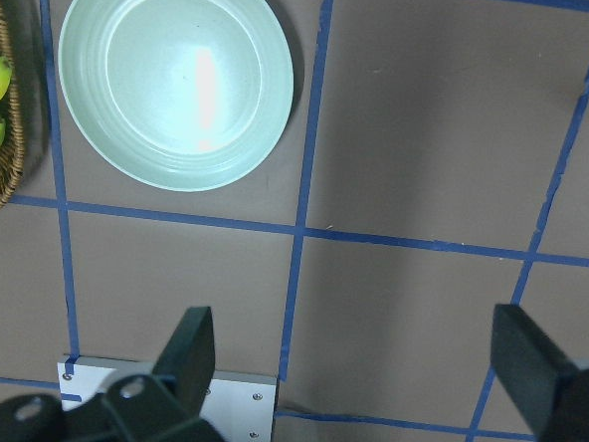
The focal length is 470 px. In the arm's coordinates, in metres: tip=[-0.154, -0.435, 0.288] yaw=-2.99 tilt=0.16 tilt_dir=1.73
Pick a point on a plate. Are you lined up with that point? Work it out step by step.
Plate: at (176, 66)
Spot straight below the gripper: (336, 132)
Offset right in the image ≈ -0.138 m
Offset up in the image ≈ 0.062 m
Image right, in the arm's axes = (cos(yaw), sin(yaw)) = (cos(-2.99), sin(-2.99)) = (-0.989, -0.151)
Image up, in the arm's axes = (-sin(yaw), cos(yaw)) = (0.151, -0.989)
Move = offset right * image right + offset up * image up = -0.138 * (-0.989, -0.151) + 0.062 * (0.151, -0.989) = (0.146, -0.040) m
Target = tip + move = (-0.154, -0.435) + (0.146, -0.040) = (-0.008, -0.475) m
Distance to move = sqrt(0.146^2 + (-0.040)^2) = 0.151 m
Lined up (within 0.02 m)? 0.151 >= 0.02, so no
